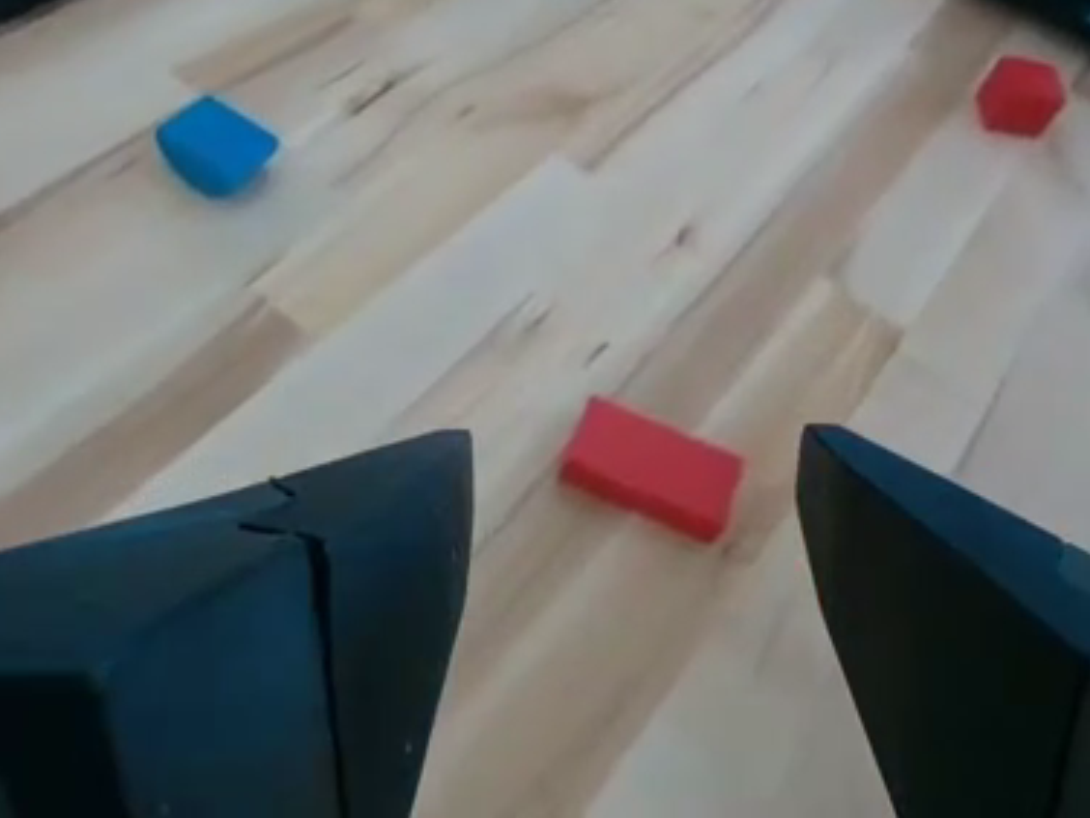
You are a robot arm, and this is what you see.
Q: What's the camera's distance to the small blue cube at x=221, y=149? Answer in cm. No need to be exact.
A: 38 centimetres
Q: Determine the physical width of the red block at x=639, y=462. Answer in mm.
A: 33 millimetres
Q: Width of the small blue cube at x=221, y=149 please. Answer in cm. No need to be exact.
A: 4 centimetres
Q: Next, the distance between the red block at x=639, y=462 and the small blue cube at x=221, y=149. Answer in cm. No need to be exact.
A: 21 centimetres
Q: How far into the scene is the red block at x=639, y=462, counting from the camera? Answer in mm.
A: 336 millimetres
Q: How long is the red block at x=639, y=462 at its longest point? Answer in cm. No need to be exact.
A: 6 centimetres
